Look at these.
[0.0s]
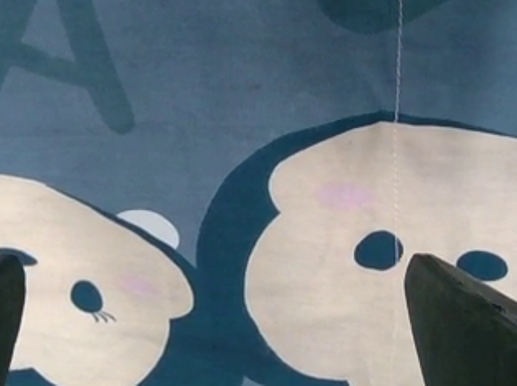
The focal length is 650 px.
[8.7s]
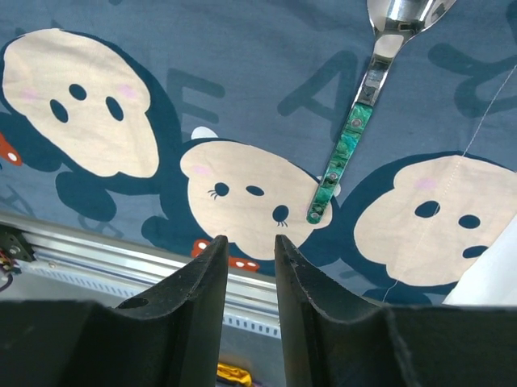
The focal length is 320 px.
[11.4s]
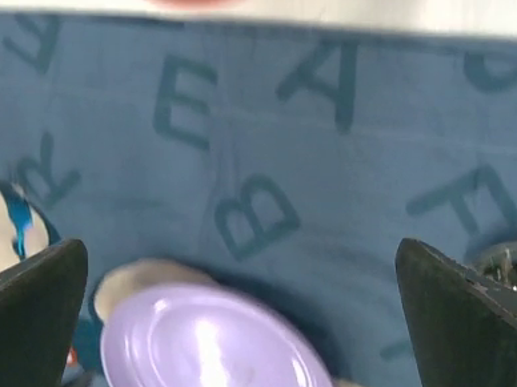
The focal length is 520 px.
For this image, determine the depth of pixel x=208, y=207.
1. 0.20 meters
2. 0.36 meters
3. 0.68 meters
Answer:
2.
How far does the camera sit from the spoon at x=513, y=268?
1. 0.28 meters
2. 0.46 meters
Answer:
1.
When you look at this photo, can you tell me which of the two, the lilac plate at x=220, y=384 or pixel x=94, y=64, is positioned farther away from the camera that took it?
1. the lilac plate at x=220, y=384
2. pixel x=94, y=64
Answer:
1.
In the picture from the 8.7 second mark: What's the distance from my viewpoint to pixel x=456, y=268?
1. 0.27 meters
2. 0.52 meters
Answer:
1.
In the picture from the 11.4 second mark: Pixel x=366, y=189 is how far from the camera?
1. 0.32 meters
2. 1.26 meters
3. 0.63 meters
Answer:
1.
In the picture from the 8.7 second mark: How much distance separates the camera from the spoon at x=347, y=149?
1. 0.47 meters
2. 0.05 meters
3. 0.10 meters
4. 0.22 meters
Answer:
4.
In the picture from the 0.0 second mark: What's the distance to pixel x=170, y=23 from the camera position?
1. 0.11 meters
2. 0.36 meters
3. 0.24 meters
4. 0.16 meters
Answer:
4.
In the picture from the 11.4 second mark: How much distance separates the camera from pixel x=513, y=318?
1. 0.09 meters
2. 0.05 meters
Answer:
1.
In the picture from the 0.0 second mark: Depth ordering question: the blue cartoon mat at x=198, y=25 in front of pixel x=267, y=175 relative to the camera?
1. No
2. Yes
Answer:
2.
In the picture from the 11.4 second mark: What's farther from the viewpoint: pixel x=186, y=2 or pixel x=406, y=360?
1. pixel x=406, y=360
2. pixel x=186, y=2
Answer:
1.
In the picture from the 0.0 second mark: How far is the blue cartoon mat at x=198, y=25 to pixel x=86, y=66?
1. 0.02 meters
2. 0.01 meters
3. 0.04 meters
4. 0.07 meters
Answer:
3.
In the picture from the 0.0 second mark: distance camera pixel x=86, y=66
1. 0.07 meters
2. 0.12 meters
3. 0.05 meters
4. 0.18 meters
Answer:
4.
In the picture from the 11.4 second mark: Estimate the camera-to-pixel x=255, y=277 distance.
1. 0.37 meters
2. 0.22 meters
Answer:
1.
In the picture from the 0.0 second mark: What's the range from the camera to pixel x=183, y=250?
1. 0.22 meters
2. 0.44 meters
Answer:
1.
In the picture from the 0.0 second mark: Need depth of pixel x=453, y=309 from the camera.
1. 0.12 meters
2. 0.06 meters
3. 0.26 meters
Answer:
1.
